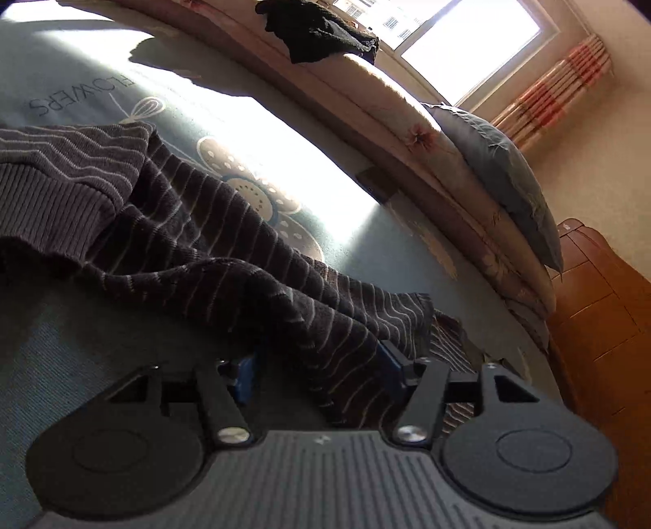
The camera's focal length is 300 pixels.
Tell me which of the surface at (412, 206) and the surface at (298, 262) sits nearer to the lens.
the surface at (298, 262)
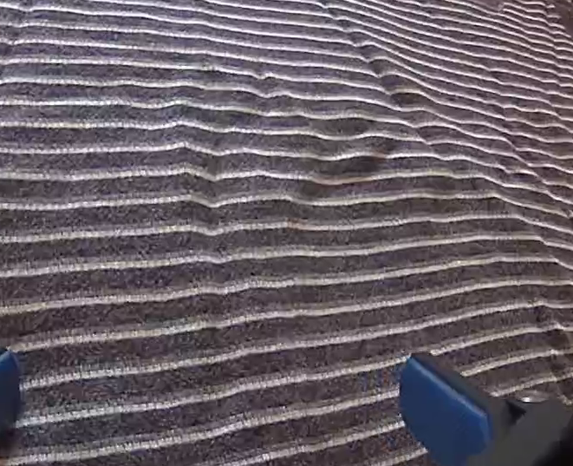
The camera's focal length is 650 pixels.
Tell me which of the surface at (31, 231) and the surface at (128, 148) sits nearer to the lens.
the surface at (31, 231)
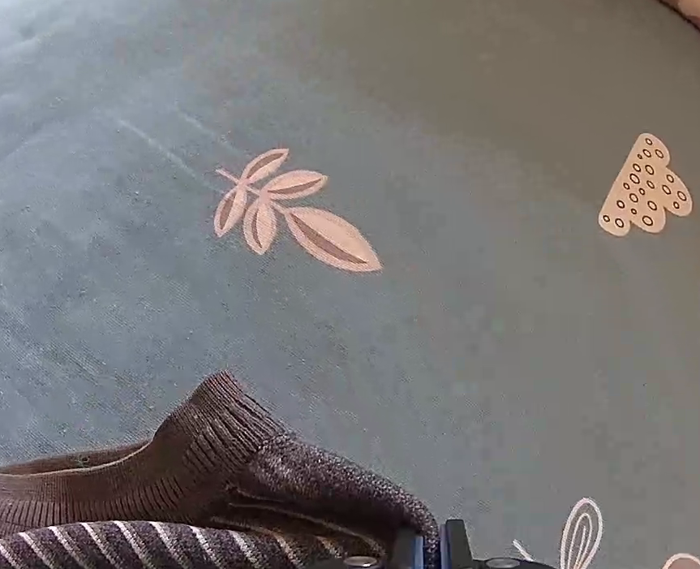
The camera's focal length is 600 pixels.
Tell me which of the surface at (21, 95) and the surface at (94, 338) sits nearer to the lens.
the surface at (94, 338)
